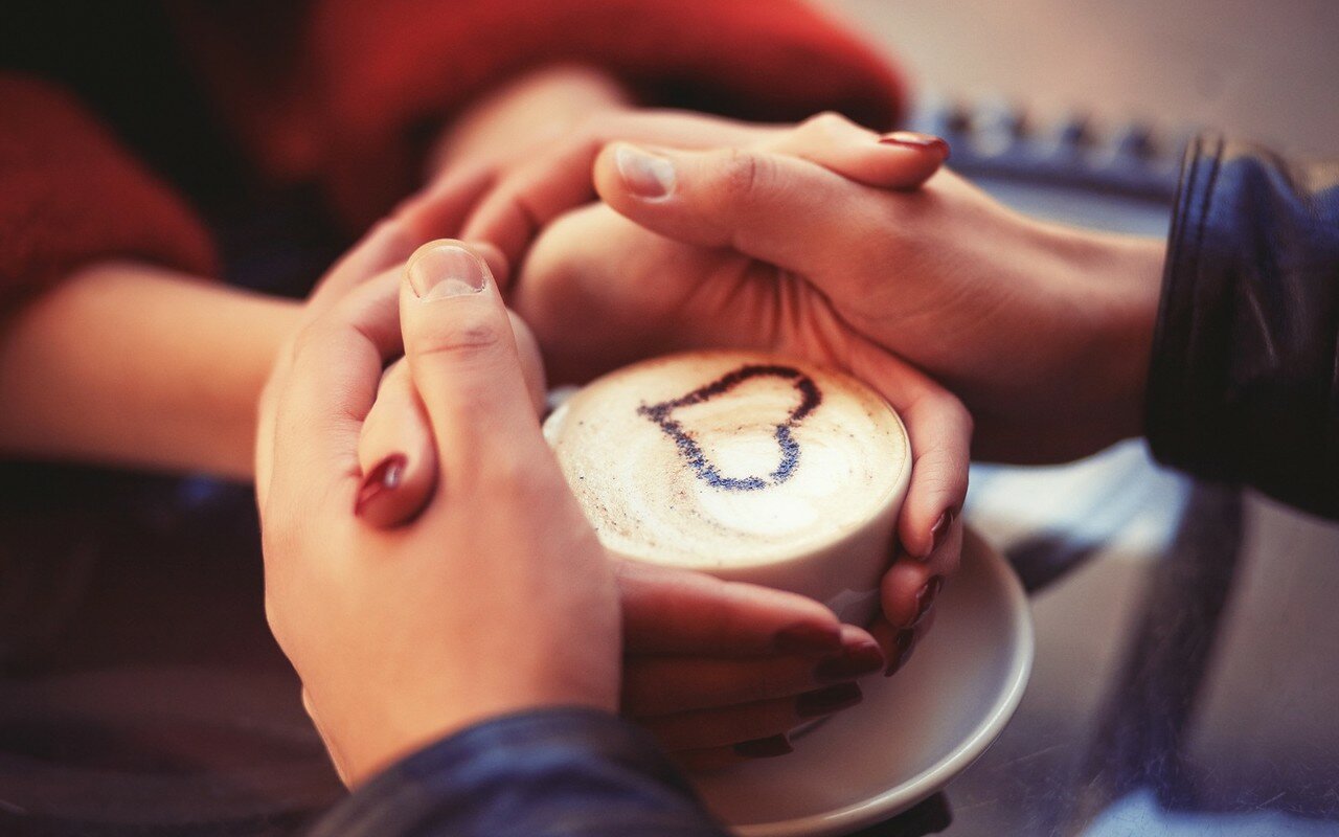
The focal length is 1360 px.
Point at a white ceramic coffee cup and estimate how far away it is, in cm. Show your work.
Pixel: (731, 472)
Edge pixels: (546, 421), (898, 512)
Span in the image = sqrt((898 - 546)^2 + (512 - 421)^2) = 364 px
Actual span: about 9.8 cm
Distance from the camera = focal length * actual span / span in the image = 1360 * 9.8 / 364 = 36.6 cm
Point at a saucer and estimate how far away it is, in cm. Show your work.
Pixel: (898, 720)
Edge pixels: (742, 835), (1028, 610)
Span in the image = sqrt((1028 - 742)^2 + (835 - 610)^2) = 364 px
Actual span: about 9.4 cm
Distance from the camera = focal length * actual span / span in the image = 1360 * 9.4 / 364 = 35.1 cm
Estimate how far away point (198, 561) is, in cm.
45.0
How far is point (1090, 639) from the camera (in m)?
0.410
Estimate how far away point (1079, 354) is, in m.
0.423
